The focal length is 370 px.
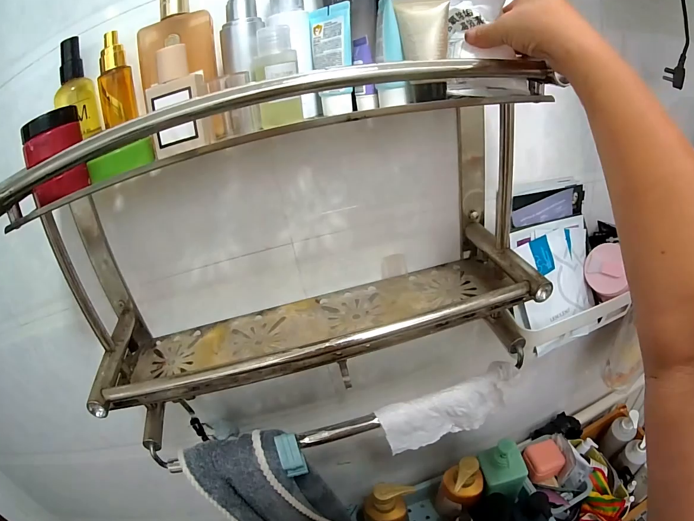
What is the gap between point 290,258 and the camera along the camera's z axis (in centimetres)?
42.0

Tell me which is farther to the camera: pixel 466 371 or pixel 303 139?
pixel 466 371

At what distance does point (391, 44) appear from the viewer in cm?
24.6

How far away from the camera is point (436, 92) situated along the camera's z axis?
257 millimetres

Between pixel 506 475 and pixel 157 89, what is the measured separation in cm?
65.1

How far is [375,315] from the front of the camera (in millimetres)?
380

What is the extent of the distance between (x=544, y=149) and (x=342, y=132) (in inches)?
10.88

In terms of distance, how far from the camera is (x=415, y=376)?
1.834 feet

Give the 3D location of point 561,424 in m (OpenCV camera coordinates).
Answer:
(0.523, 0.419, 0.732)

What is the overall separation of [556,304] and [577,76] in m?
0.351

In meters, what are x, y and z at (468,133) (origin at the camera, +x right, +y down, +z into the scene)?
(0.139, -0.152, 0.395)

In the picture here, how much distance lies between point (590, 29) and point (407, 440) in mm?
435

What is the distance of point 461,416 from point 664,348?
0.976 ft

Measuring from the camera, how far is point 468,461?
17.49 inches

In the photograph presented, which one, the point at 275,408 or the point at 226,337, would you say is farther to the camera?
the point at 275,408

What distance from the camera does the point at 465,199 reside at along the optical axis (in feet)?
1.418

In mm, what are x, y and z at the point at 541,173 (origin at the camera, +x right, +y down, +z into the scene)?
(256, -121, 429)

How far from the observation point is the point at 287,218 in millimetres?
398

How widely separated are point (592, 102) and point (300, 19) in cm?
25.0

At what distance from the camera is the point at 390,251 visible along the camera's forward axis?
1.441 feet
